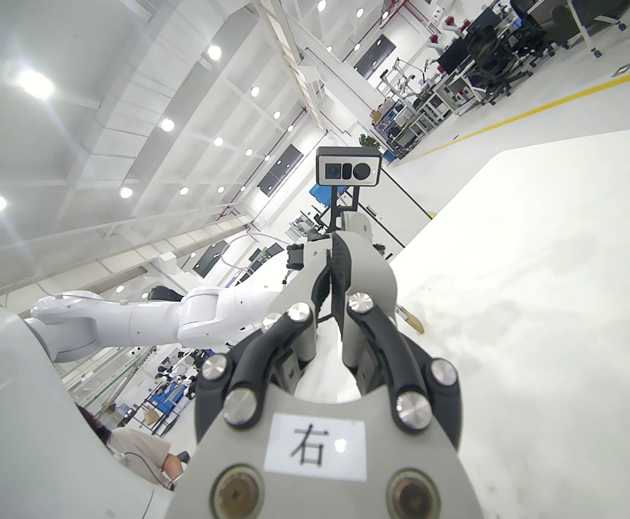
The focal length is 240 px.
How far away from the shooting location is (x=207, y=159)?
471.0cm

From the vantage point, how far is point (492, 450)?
18.1 centimetres

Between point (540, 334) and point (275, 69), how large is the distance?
5.647 metres

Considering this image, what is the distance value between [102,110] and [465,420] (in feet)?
12.603

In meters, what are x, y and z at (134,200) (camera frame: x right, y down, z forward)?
(-3.125, -0.860, 3.878)

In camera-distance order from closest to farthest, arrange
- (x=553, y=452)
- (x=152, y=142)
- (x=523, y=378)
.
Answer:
(x=553, y=452)
(x=523, y=378)
(x=152, y=142)

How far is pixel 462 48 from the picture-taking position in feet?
12.114

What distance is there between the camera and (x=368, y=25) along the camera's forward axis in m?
5.450

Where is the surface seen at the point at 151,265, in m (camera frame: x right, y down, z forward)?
(-3.578, 0.322, 4.949)

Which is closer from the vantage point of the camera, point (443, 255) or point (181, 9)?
point (443, 255)

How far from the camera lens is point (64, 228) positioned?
3114mm

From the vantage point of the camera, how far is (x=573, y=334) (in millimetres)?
187

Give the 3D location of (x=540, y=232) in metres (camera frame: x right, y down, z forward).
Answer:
(0.290, -0.024, 0.292)

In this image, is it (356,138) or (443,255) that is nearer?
(443,255)

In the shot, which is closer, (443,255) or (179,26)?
(443,255)

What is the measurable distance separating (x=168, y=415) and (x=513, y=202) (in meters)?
5.903

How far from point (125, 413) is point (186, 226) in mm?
4057

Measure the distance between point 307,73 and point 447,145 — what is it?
281.8cm

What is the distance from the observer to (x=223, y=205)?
5.960m

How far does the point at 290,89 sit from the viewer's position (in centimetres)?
517.9

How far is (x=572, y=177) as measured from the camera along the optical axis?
29.9 centimetres

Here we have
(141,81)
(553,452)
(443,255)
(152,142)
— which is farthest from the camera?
(152,142)

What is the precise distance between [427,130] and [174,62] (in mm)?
5235
